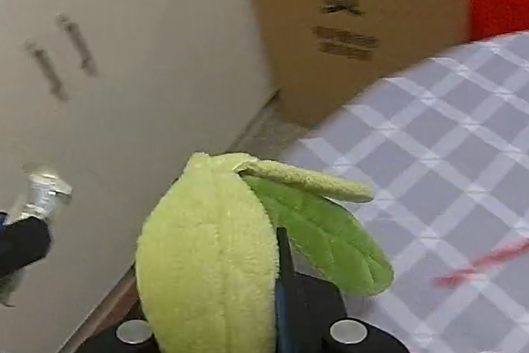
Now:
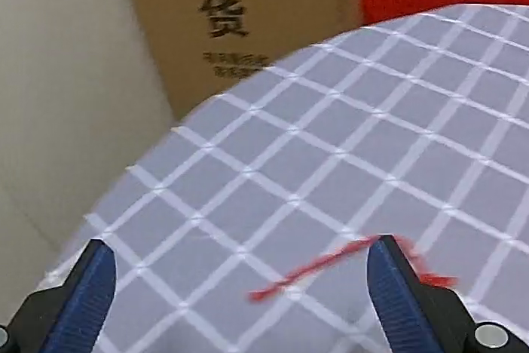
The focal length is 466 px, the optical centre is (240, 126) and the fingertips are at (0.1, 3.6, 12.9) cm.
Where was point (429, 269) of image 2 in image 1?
out of view
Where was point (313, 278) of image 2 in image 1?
[499, 268]
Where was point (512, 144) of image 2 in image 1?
out of view
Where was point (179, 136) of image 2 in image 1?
[354, 114]
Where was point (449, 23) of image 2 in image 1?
out of view
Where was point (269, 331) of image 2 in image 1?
[460, 315]
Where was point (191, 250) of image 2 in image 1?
[380, 230]
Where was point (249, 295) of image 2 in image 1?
[434, 279]
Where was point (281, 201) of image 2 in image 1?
[459, 192]
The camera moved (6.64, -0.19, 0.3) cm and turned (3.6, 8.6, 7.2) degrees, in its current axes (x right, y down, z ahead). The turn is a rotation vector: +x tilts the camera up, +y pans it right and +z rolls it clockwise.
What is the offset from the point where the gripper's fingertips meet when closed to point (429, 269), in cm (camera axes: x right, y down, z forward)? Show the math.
In image 1: out of view, so can't triangulate
Depth by eye ≈ 18.4 cm
Right of the camera ≈ 8.3 cm
Down from the camera ≈ 6.3 cm
From the fingertips = (right, down, depth) - fingertips = (8.3, 6.3, 18.4) - (0.1, 3.6, 12.9) = (8.2, 2.7, 5.5) cm
Between the fingers? no
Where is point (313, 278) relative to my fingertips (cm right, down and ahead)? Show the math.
In image 1: (499, 268)
Lens distortion: too large to triangulate
Depth by eye ≈ 19.5 cm
Right of the camera ≈ 3.2 cm
Down from the camera ≈ 6.7 cm
From the fingertips = (right, down, depth) - fingertips = (3.2, 6.7, 19.5) - (0.1, 3.6, 12.9) = (3.1, 3.1, 6.6) cm
Between the fingers? no
